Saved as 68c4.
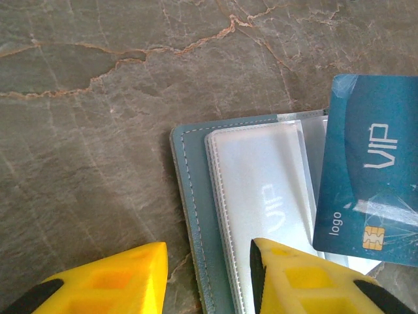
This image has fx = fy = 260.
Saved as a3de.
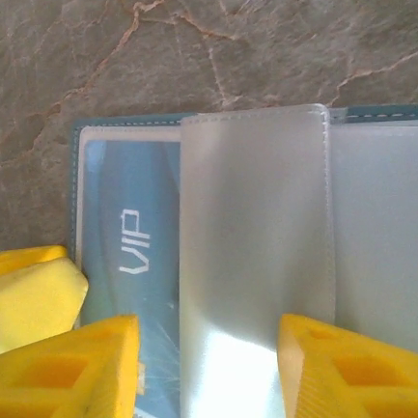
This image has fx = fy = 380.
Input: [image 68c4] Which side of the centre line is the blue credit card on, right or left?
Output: Right
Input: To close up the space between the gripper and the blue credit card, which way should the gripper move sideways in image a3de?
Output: Left
